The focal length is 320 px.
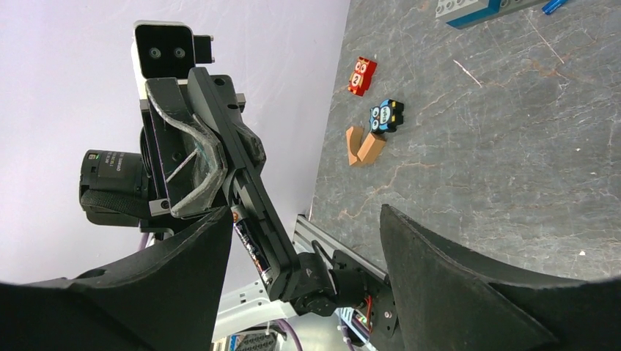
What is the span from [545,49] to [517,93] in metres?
0.049

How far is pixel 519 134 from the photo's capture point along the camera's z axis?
1.150ft

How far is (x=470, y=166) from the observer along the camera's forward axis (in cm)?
40.0

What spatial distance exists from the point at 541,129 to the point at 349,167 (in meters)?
0.356

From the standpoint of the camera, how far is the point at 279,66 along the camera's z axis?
73.1 centimetres

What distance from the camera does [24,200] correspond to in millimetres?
579

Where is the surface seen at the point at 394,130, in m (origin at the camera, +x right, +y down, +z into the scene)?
(0.141, -0.075, 0.535)

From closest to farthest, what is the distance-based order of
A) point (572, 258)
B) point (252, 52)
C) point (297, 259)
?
point (297, 259), point (572, 258), point (252, 52)

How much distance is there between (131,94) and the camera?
2.034 feet

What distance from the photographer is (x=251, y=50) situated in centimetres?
69.9

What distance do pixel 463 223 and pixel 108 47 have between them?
0.676 m

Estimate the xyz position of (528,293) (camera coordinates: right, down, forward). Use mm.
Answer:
(35, 19, 50)

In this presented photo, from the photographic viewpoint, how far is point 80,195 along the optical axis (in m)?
0.277

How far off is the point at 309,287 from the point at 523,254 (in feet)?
0.885

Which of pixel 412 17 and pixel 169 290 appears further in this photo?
pixel 412 17

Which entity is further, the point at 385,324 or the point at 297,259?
the point at 385,324

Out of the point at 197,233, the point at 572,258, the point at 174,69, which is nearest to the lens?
the point at 197,233

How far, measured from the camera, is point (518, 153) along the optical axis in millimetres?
349

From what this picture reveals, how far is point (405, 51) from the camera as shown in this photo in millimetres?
541

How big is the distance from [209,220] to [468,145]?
0.378 meters

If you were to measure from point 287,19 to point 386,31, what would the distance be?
0.806 feet

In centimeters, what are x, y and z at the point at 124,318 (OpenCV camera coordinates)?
(-3.7, 2.8, 6.2)
